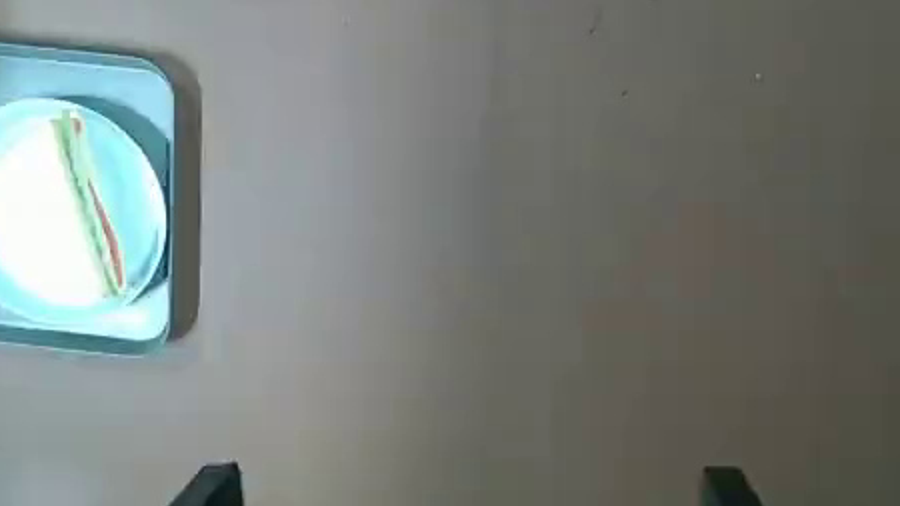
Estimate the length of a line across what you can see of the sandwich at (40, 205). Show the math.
Real span ≈ 13.2 cm
Edges: (3, 154), (107, 299)
Apparent span = √((107 − 3)² + (299 − 154)²) = 178 px
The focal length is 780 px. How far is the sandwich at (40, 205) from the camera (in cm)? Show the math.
Depth = focal length × real span ÷ apparent span = 780 × 13.2 ÷ 178 = 57.8 cm
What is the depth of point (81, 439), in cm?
68.2
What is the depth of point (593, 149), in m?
0.62
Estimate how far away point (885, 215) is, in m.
0.62
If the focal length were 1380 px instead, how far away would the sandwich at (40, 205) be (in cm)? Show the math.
Depth = focal length × real span ÷ apparent span = 1380 × 13.2 ÷ 178 = 102.3 cm
